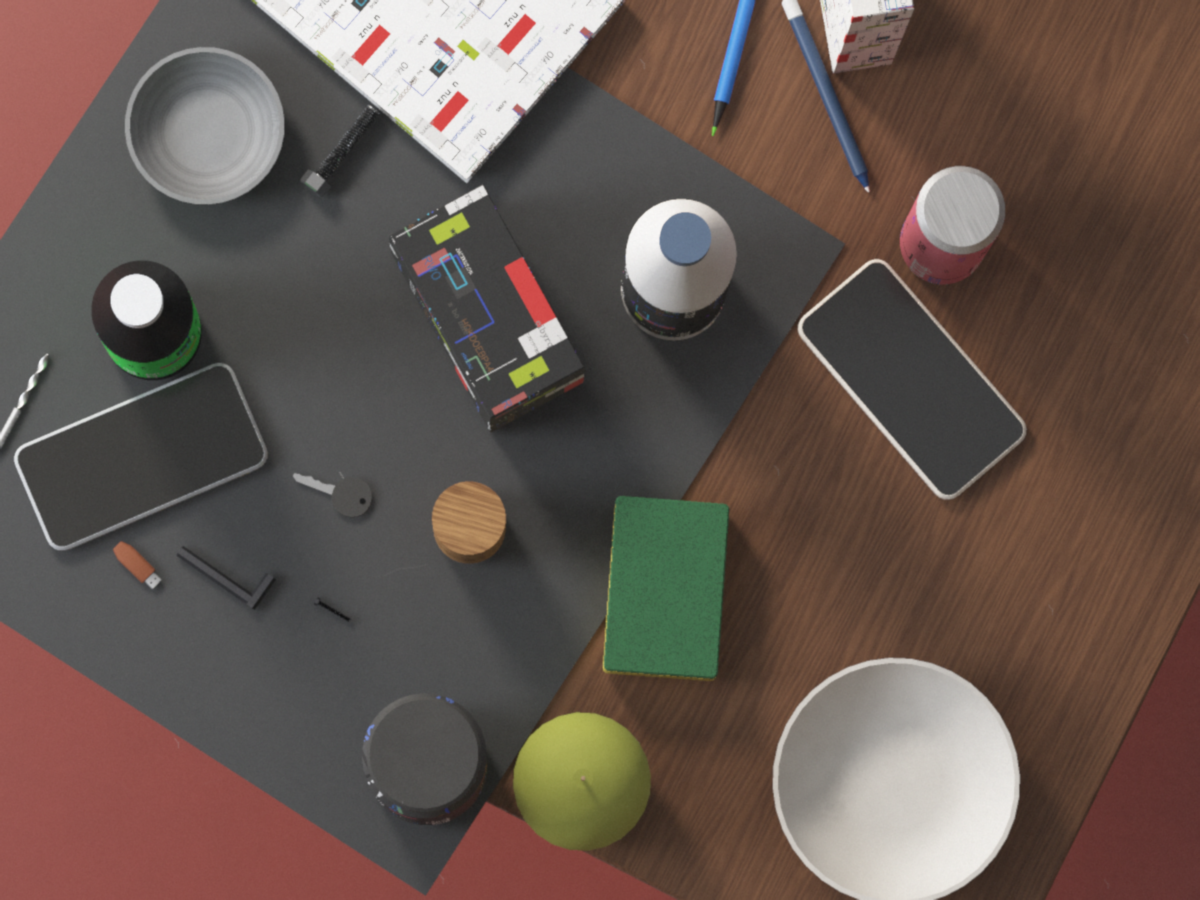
From where this photo was taken, how far away is the box located at (486, 308)?
=> Maybe 3.05 metres.
Where along the depth axis is pixel (666, 655), counting from the camera?
=> 3.08 metres from the camera.
Which would the camera see as farther away: pixel (0, 211) or the bowl located at (896, 781)?
=> My answer is pixel (0, 211).
Which sits in front relative to the camera, pixel (1037, 564) or pixel (521, 824)?
=> Pixel (1037, 564).
